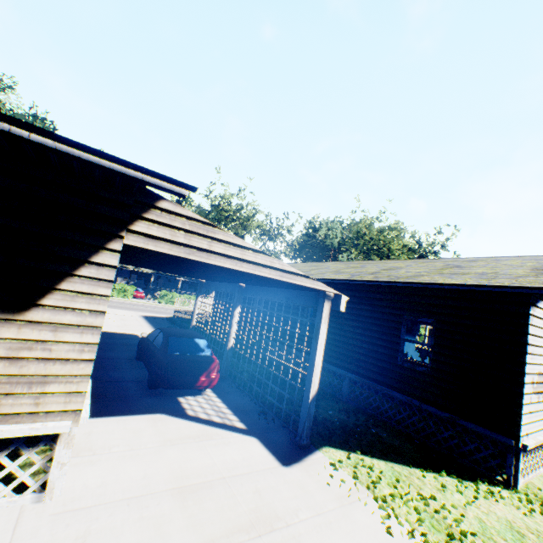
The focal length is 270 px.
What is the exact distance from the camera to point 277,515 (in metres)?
4.21

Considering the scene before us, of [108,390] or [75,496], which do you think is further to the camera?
[108,390]

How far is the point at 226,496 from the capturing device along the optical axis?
4.41 meters

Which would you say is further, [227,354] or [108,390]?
[227,354]

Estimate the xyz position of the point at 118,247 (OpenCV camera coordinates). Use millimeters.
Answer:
(-2336, -369, 4141)

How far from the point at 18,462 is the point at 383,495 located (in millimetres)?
5866

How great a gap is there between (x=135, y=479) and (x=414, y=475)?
18.9ft

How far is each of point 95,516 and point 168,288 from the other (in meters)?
50.3

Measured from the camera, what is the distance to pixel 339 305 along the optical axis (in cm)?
676

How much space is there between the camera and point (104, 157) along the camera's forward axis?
2957 millimetres

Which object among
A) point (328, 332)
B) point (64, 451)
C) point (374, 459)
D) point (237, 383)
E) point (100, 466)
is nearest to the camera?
point (64, 451)

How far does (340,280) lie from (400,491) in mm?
6162

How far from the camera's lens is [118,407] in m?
6.69

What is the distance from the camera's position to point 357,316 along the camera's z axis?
10602 millimetres

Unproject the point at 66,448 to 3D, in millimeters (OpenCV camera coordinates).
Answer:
(-2939, 2538, 3895)

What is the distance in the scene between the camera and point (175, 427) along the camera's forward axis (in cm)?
626

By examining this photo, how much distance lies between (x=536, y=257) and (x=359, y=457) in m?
9.84

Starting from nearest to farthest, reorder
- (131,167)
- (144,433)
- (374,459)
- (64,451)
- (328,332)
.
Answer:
(131,167) → (64,451) → (144,433) → (374,459) → (328,332)

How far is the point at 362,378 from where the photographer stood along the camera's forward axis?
9.77 m

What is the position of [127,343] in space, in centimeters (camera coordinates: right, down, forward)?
(-697, 348, 1316)

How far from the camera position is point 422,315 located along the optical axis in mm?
8555

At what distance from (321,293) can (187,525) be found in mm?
4857

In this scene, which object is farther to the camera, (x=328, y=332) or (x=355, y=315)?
(x=328, y=332)
